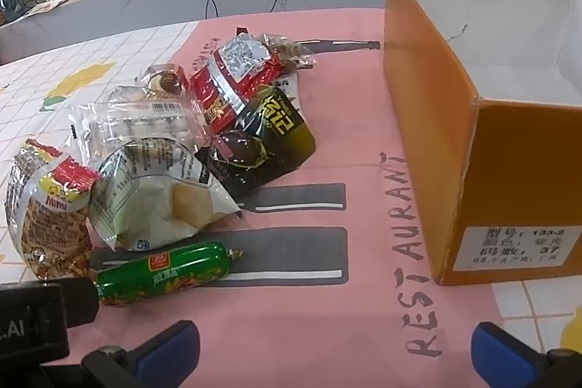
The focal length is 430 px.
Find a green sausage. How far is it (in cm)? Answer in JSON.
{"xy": [168, 274], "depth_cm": 21.1}
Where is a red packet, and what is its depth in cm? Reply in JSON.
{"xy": [230, 75], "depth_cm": 32.6}
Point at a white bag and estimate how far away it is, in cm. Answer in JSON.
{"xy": [157, 194], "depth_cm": 22.1}
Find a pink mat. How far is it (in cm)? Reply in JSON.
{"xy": [321, 313], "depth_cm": 21.2}
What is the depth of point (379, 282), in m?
0.22
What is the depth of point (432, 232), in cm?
22.4
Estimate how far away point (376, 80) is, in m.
0.39
